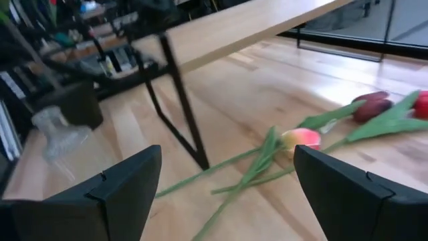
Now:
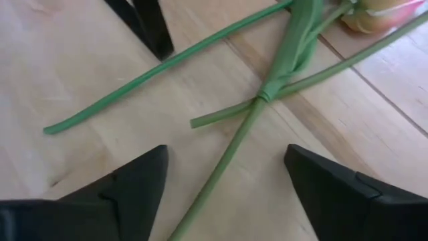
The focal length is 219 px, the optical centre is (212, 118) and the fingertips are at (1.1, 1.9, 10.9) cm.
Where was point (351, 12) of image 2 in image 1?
[284, 150]
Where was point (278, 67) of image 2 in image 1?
[251, 171]
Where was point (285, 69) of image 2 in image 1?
[252, 170]
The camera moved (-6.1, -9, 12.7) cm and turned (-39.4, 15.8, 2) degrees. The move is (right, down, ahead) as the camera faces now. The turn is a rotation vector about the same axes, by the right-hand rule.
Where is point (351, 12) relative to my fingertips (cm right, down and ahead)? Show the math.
Match in image 1: (284, 150)
Lens distortion: small
Without the rotation = (284, 150) rotated by (39.4, -15.8, -2) degrees = (223, -14)
Parallax in x = 223 - 351 = -128 px
Pixels from centre = 223 - 212 = 11 px
Depth = (focal length * move right - pixels from centre * move ahead) / parallax = (219 * (-6.1) - 11 * 12.7) / (-128) = (-1335.9 - 139.7) / (-128) = -1475.6 / (-128) = 11.5 cm
Right of the camera ~ 7.4 cm
Down from the camera ~ -5.7 cm
From the fingertips = (right, down, depth) - fingertips = (7.4, -5.7, 11.5) - (1.1, 1.9, 10.9) = (6.3, -7.6, 0.6) cm
Between the fingers? no
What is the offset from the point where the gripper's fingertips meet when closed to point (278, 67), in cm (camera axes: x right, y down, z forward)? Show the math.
Match in image 1: (251, 171)
Lens distortion: small
Without the rotation = (251, 171) rotated by (39.4, -15.8, -2) degrees = (187, 11)
Parallax in x = 187 - 278 = -91 px
Pixels from centre = 187 - 212 = -25 px
Depth = (focal length * move right - pixels from centre * move ahead) / parallax = (219 * (-6.1) - (-25) * 12.7) / (-91) = (-1335.9 - (-317.5)) / (-91) = -1018.4 / (-91) = 11.2 cm
Right of the camera = (x - centre x) * depth / focal length = (278 - 212) * 11.2 / 219 = 3.4 cm
Down from the camera = (y - centre y) * depth / focal length = (67 - 118) * 11.2 / 219 = -2.6 cm
From the fingertips = (right, down, depth) - fingertips = (3.4, -2.6, 11.2) - (1.1, 1.9, 10.9) = (2.3, -4.5, 0.3) cm
Between the fingers? no
